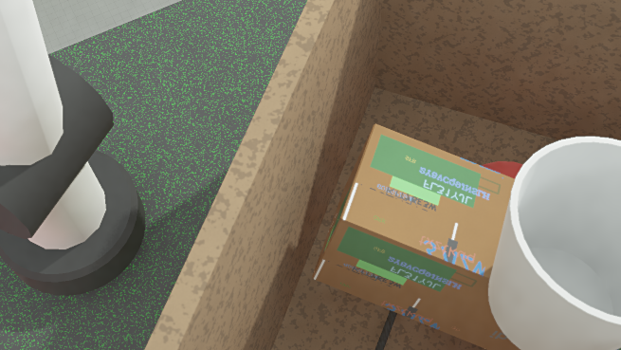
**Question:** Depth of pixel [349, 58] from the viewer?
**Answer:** around 0.492 meters

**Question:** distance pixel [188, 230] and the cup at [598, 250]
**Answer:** around 0.291 meters

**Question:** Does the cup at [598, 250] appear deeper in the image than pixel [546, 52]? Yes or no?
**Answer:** no

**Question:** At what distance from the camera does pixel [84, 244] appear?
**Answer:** around 0.545 meters

